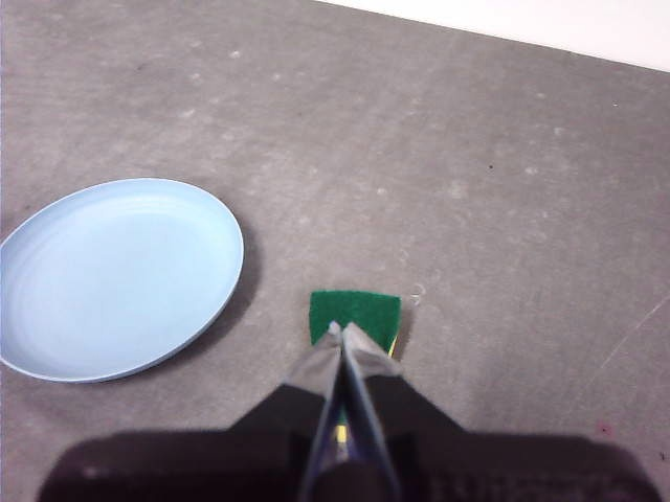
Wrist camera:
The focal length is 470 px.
Q: Between the plate @ (113, 275) and the cloth @ (356, 313), how far is it? In cm, please. A rough figure will do.
A: Roughly 21 centimeters in a straight line.
Q: Find the difference in distance from the camera, the plate @ (113, 275) versus the cloth @ (356, 313). In cm, please. A rough figure will do.
A: It's 6 centimeters deeper.
Q: From the surface at (438, 22), how far is the surface at (240, 357)? In cm, please. A rough figure will do.
A: Roughly 60 centimeters in a straight line.
Q: Would you say the surface at (470, 428) lies more than 70 centimeters from where the camera is? Write 1 for yes and 0 for no.
A: 0
Q: Which of the two, the surface at (438, 22) or the surface at (35, 396), is further from the camera?
A: Farther: the surface at (438, 22)
Q: From this vantage point, how far off is the surface at (240, 357)? In cm, please. A rough figure will do.
A: Around 36 centimeters.
Q: What's the camera depth reading for the surface at (355, 219)? In cm, please. A rough figure will do.
A: Its depth is about 45 centimeters.
Q: If you stretched a string from the surface at (355, 219) straight to the surface at (470, 428), how long would it be? In cm, please. A rough figure will do.
A: They're about 21 centimeters apart.
